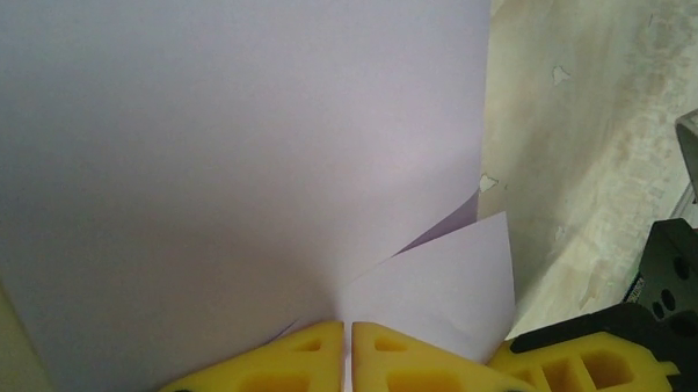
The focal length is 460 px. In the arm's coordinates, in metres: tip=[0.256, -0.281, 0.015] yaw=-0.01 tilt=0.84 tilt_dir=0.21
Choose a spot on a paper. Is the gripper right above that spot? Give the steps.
Paper: pixel (231, 86)
Where the gripper would land: (335, 337)
Error right in the picture ≈ -0.022 m
Error up in the picture ≈ 0.054 m
Picture right, in the arm's axes = (cos(yaw), sin(yaw)) = (cos(-0.01), sin(-0.01)) = (1.000, -0.010)
Picture up, in the arm's axes = (-sin(yaw), cos(yaw)) = (0.010, 1.000)
Move = error right × picture right + error up × picture up = -0.022 × (1.000, -0.010) + 0.054 × (0.010, 1.000) = (-0.021, 0.054) m
New position = tip + move = (0.256, -0.281) + (-0.021, 0.054) = (0.235, -0.227) m
Distance to move = √((-0.021)² + 0.054²) = 0.058 m
Lined up (within 0.02 m)? 0.058 ≥ 0.02, so no
